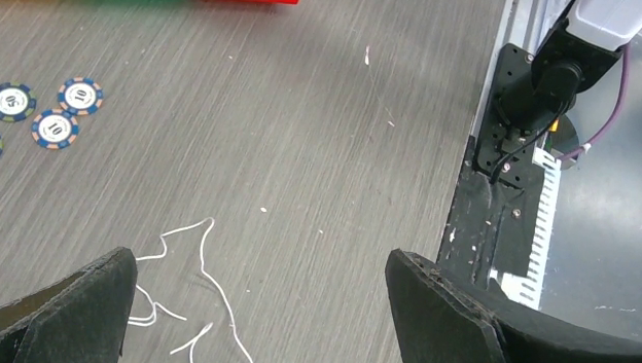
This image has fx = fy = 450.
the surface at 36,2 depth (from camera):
42.7 centimeters
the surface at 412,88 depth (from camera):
55.2 centimeters
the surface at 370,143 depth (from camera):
50.6 centimeters
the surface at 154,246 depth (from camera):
38.9 centimeters
